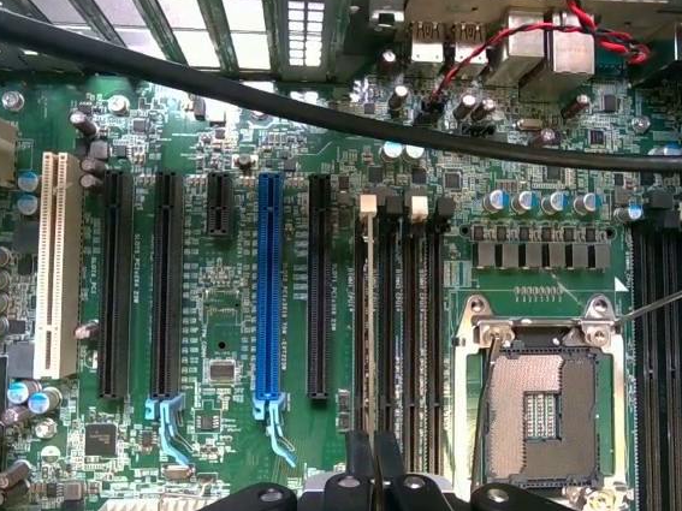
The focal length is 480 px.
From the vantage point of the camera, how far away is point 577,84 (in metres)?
0.20

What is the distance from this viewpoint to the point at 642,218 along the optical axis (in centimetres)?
20.7

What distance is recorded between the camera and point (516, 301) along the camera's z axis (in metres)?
0.21

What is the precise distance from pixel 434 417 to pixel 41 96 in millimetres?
212

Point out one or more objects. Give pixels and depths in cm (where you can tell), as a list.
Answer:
- open processor socket (546,409): 20.2 cm
- thick black cable (313,108)
- ram (368,324): 19.6 cm

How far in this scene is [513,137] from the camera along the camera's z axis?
212 millimetres

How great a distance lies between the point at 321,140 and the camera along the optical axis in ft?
0.67

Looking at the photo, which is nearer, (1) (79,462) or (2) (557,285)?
(1) (79,462)

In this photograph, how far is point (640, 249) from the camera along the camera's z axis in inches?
8.35

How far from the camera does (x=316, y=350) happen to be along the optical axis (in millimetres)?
194

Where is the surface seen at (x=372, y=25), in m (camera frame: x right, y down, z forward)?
(0.012, -0.091, 0.190)

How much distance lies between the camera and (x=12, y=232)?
0.19 meters

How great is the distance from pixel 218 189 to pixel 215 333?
0.06m

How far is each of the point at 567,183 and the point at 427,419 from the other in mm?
121

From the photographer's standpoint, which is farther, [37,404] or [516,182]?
[516,182]

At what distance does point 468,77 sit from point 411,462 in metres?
0.17

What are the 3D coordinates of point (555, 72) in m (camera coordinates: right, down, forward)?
(0.083, -0.071, 0.186)
